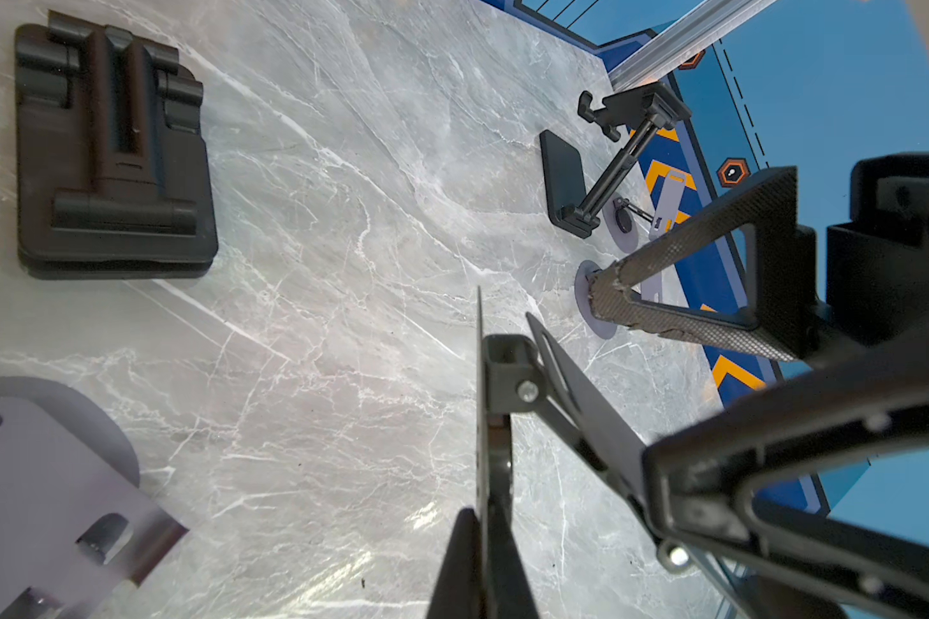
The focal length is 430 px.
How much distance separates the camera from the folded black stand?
~0.183 m.
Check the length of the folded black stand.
~0.111 m.
